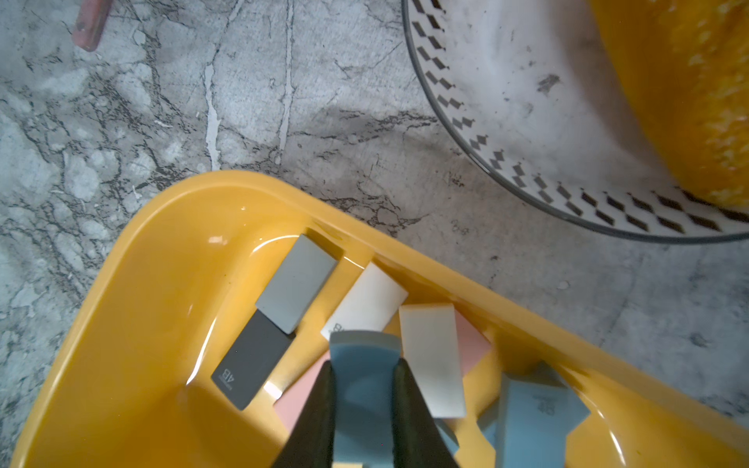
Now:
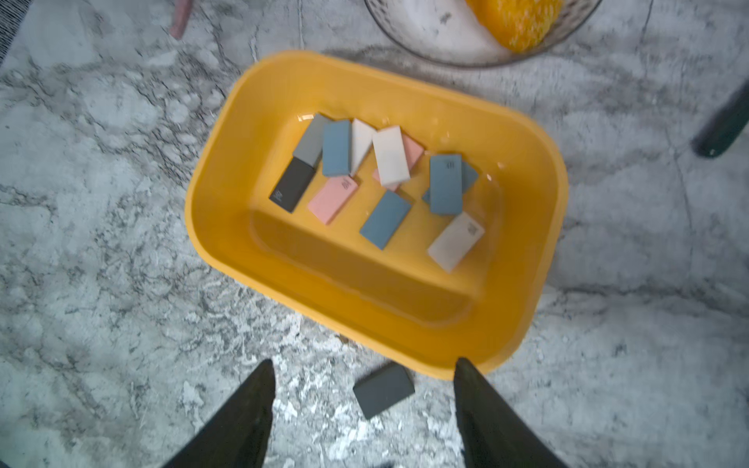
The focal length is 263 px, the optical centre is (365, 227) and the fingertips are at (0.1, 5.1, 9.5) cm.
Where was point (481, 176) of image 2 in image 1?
[591, 413]
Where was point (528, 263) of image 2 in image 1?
out of view
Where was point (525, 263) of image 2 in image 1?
out of view
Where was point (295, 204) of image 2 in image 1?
[252, 396]
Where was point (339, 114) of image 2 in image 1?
[344, 244]
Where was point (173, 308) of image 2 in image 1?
out of view
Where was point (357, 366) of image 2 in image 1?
out of view
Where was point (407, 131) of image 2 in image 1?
[466, 307]
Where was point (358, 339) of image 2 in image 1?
out of view
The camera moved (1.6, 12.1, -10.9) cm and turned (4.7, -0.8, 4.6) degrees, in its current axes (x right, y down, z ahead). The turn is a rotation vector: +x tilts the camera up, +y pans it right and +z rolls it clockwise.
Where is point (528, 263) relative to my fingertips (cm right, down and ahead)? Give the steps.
Match in image 1: out of view, so can't triangulate
Depth by eye: about 16.7 cm
Right of the camera = (x - centre x) * depth / focal length = (528 - 365) * 16.7 / 263 = 10.4 cm
Down from the camera = (y - centre y) * depth / focal length = (263 - 227) * 16.7 / 263 = 2.3 cm
Offset = (right, down, depth) - fingertips = (10.4, 2.3, 16.7) - (0.1, 5.1, 9.5) = (10.3, -2.8, 7.2) cm
Between the fingers? no
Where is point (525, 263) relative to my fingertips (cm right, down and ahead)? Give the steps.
Match in image 1: out of view, so can't triangulate
Depth by eye: about 16.9 cm
Right of the camera = (x - centre x) * depth / focal length = (525 - 365) * 16.9 / 263 = 10.3 cm
Down from the camera = (y - centre y) * depth / focal length = (263 - 227) * 16.9 / 263 = 2.3 cm
Offset = (right, down, depth) - fingertips = (10.3, 2.3, 16.9) - (0.1, 5.1, 9.5) = (10.2, -2.8, 7.4) cm
Between the fingers? no
